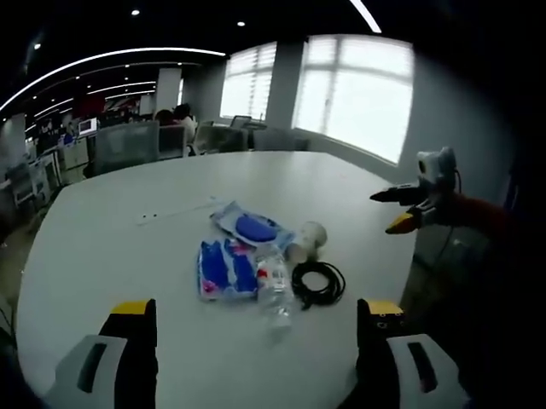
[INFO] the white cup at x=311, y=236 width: 5.8 centimeters
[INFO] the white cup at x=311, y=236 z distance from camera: 37.9 centimeters
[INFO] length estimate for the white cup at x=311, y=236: 10.1 centimeters
